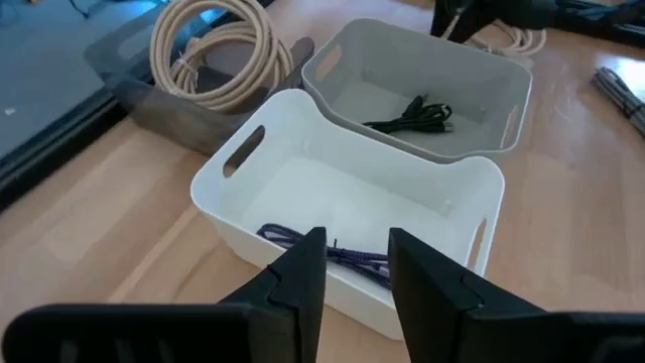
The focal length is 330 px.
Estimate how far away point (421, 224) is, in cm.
29.9
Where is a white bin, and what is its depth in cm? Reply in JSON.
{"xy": [320, 176], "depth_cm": 32.7}
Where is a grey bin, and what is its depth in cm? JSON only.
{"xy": [384, 64], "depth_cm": 39.4}
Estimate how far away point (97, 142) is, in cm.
34.9
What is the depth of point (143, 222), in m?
0.294
